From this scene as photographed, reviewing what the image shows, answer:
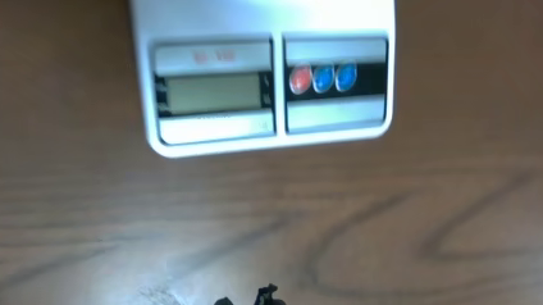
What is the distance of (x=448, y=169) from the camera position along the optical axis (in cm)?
30.5

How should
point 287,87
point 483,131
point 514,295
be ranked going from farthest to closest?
point 514,295 → point 483,131 → point 287,87

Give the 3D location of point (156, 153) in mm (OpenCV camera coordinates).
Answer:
(-67, 0, 241)

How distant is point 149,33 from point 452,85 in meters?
0.209

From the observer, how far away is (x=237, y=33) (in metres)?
0.230

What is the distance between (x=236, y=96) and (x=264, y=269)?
11.3 centimetres

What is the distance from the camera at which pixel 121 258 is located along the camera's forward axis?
0.238 metres

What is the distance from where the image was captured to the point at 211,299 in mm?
257

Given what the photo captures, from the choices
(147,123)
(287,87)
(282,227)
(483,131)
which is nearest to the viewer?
(147,123)

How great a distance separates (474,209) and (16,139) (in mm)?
309

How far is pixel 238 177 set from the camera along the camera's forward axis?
0.845 feet

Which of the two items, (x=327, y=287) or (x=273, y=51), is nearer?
(x=273, y=51)

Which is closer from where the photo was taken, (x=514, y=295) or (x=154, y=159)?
(x=154, y=159)

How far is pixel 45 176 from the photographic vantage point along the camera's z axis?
0.223m

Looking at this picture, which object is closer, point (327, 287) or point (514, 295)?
point (327, 287)

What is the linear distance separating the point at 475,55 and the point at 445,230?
4.99 inches

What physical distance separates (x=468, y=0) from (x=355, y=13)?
10.4cm

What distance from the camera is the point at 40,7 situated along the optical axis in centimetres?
21.8

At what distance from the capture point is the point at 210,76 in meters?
0.229

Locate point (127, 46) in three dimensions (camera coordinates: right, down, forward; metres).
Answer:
(-0.081, -0.059, 0.233)

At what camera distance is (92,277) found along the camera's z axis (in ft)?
0.768

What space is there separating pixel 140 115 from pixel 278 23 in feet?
0.307

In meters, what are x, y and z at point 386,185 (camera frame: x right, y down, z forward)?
(0.079, 0.023, 0.290)
